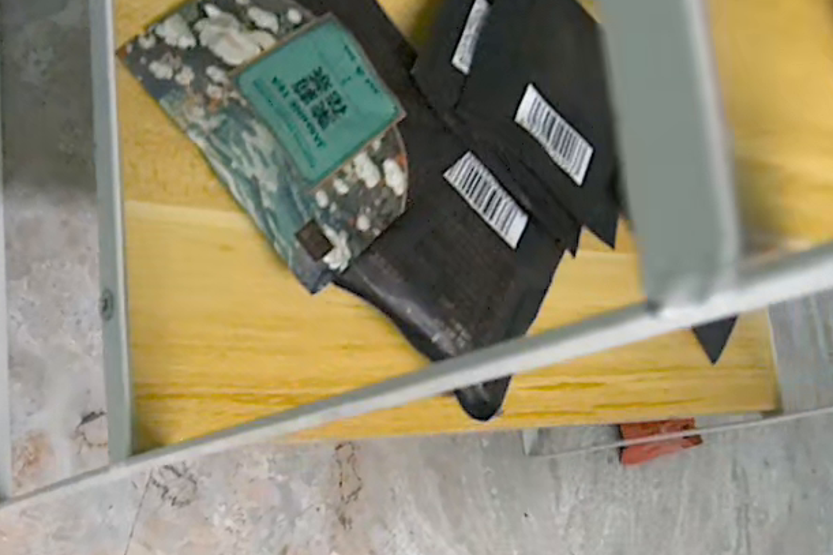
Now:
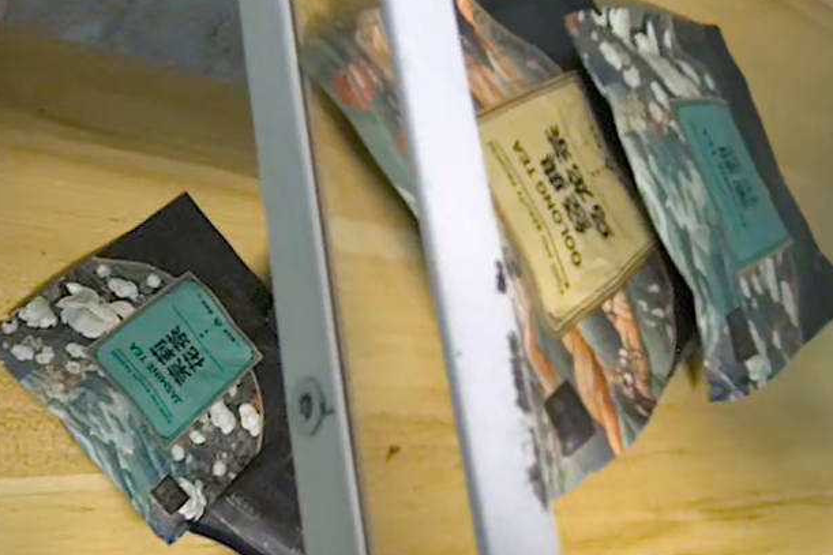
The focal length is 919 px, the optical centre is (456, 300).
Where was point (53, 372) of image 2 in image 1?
[193, 95]
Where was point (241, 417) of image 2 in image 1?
[385, 173]
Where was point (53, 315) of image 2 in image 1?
[192, 36]
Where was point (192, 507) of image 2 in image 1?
[337, 258]
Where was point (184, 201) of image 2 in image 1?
out of view
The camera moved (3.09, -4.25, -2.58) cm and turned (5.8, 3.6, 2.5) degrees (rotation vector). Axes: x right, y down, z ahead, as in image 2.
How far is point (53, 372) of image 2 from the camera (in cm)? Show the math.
In image 1: (193, 95)
Lens distortion: small, but non-square pixels can throw off triangulation
Estimated depth ≈ 26.7 cm
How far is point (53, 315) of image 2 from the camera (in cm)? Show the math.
In image 1: (192, 36)
Lens distortion: small, but non-square pixels can throw off triangulation
Estimated depth ≈ 27.4 cm
